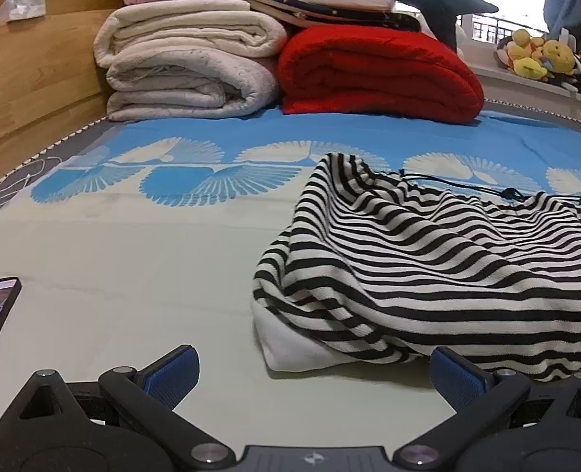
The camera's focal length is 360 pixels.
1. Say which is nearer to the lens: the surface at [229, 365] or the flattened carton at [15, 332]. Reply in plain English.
This photo doesn't show any flattened carton.
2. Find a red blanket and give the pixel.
[379, 74]
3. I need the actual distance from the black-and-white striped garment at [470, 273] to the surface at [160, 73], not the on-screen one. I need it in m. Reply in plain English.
Somewhere around 1.005 m.
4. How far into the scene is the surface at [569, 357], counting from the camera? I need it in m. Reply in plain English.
Somewhere near 0.189 m.
